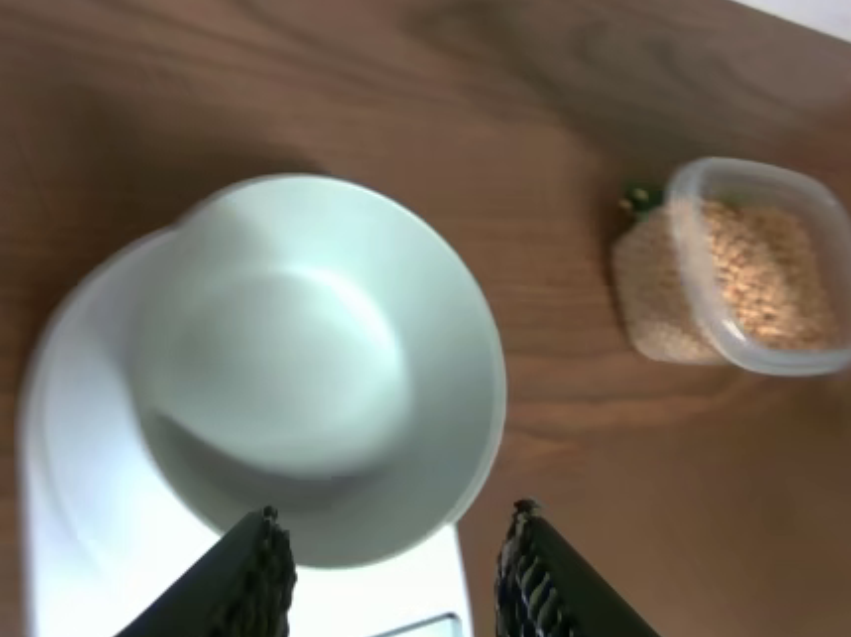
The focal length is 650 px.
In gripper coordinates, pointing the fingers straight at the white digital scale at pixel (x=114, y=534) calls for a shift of 85 mm left and 69 mm down.
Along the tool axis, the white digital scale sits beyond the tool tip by 75 mm.
